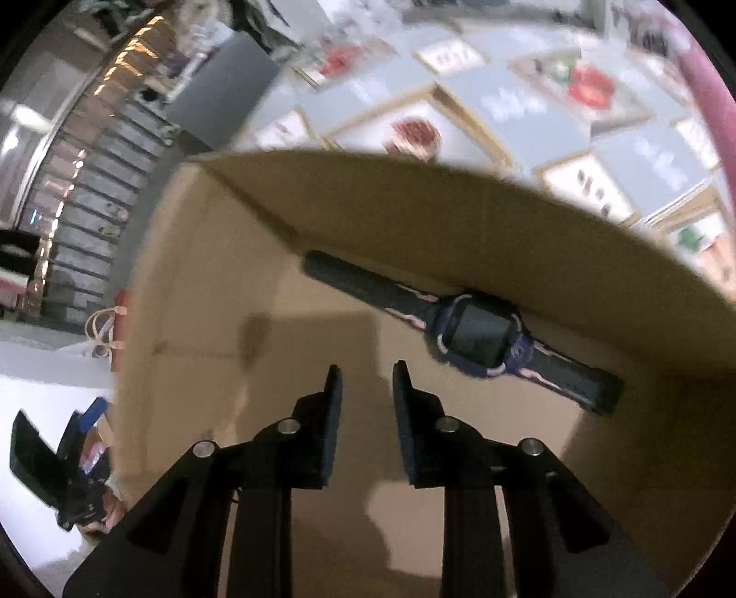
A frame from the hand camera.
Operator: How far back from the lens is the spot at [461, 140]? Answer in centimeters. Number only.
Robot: 17.7
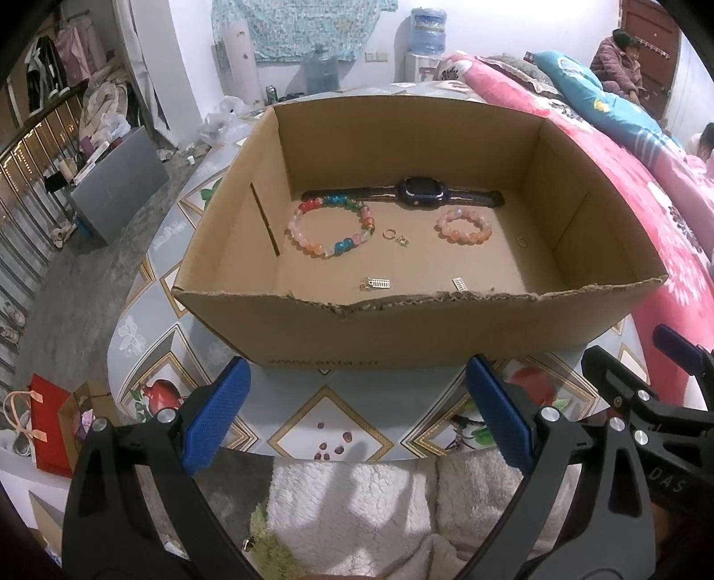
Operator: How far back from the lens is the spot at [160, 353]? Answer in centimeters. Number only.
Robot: 20.6
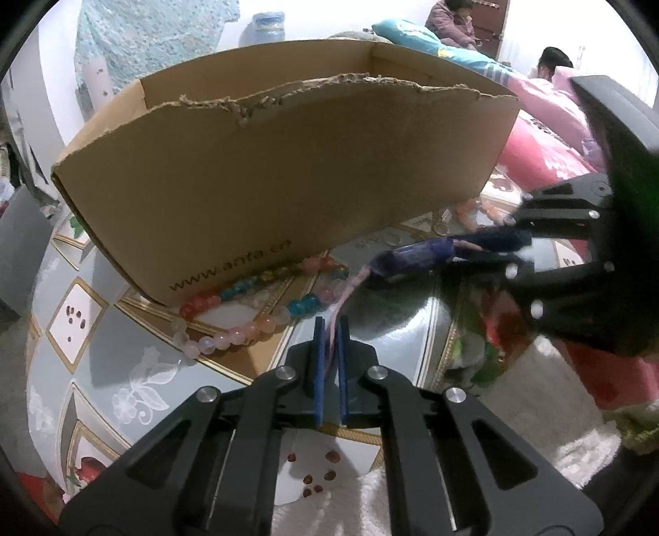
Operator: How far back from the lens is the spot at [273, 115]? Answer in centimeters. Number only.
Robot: 8.0
